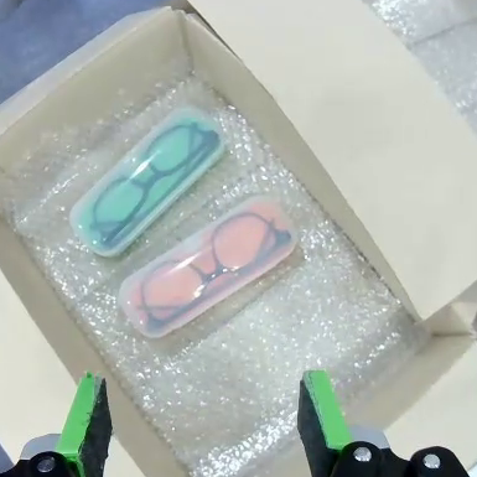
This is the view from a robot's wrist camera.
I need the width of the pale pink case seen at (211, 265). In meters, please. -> 0.066m
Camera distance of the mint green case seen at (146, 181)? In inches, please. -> 16.9in
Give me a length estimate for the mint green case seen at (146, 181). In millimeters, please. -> 175mm
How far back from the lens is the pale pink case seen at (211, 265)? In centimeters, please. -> 41.3cm
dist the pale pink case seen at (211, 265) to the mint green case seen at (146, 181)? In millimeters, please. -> 104mm
